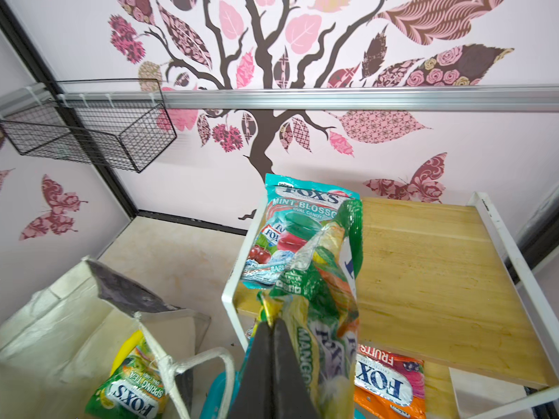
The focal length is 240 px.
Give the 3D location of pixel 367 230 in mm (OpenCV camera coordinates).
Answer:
(116, 26, 319)

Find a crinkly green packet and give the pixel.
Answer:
(323,290)

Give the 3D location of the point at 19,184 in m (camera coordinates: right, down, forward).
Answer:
(-0.682, -0.062, 0.587)

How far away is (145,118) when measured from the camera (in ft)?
1.87

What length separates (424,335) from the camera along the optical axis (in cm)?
23.0

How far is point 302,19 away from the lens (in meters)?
0.39

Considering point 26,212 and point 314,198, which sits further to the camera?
point 26,212

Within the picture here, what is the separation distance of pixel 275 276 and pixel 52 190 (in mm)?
780

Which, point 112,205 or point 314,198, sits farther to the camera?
point 112,205

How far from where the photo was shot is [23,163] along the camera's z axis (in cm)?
58.8

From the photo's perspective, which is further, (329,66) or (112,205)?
(112,205)

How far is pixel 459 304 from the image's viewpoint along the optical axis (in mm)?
245

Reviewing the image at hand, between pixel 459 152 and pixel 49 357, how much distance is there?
83.5cm

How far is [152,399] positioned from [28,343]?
0.22 metres

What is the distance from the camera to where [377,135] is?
0.50m

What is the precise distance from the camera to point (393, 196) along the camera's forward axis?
59.7 cm

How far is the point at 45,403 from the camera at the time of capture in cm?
39.7

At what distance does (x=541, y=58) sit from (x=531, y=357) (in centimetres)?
40.0
